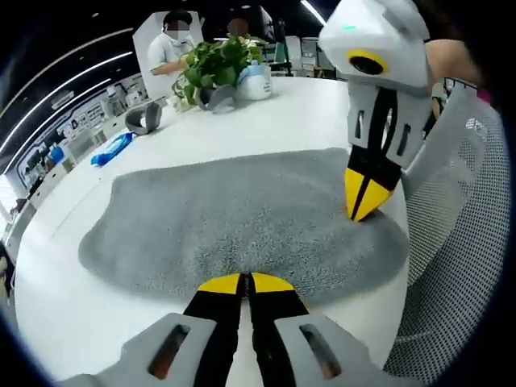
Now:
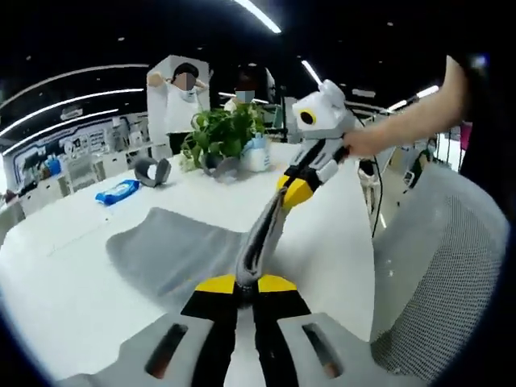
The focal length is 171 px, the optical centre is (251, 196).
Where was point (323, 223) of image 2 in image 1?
[336, 146]
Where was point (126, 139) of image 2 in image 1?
[123, 103]
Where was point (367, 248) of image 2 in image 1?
hidden
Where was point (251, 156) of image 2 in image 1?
[248, 84]
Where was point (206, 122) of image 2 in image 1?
[196, 58]
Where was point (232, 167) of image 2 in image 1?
[227, 95]
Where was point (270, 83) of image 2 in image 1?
[266, 20]
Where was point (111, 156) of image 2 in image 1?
[111, 122]
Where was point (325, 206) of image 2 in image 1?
[336, 129]
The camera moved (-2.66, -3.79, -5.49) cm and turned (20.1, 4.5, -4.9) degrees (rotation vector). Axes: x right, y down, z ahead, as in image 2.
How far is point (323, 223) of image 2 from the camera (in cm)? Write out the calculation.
In image 1: (336, 146)
Lens distortion: too large to triangulate
Estimated depth ≈ 34.7 cm
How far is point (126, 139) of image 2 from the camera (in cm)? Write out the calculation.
In image 1: (123, 103)
Lens distortion: too large to triangulate
Estimated depth ≈ 265.1 cm
